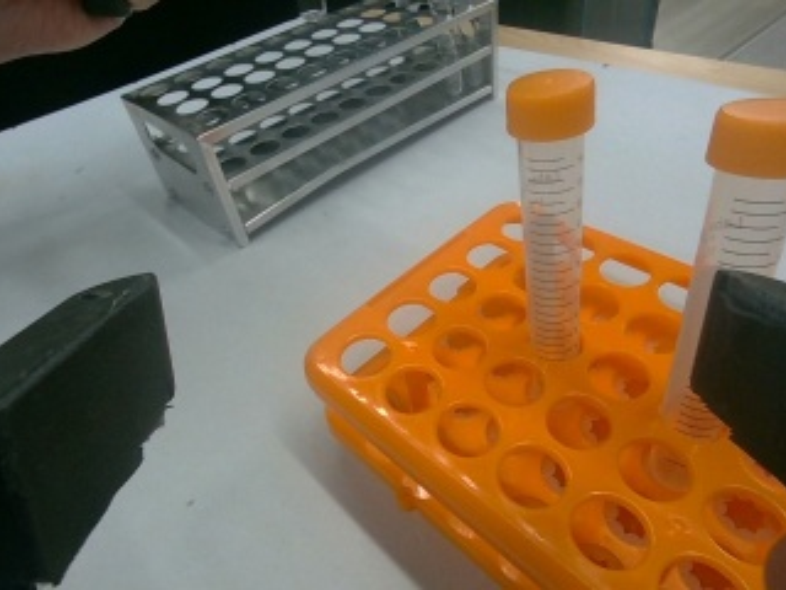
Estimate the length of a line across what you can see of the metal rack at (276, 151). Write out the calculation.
True size ≈ 25.1 cm
Opposite edges: (162, 178), (491, 48)
Apparent size = √((491 − 162)² + (178 − 48)²) = 354 px
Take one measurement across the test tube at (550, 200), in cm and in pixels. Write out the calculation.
True size ≈ 8.5 cm
Opposite edges: (550, 70), (550, 360)
Apparent size = 360 − 70 = 290 px
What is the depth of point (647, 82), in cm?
41.5
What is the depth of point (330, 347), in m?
0.19
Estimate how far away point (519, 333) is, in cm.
17.8
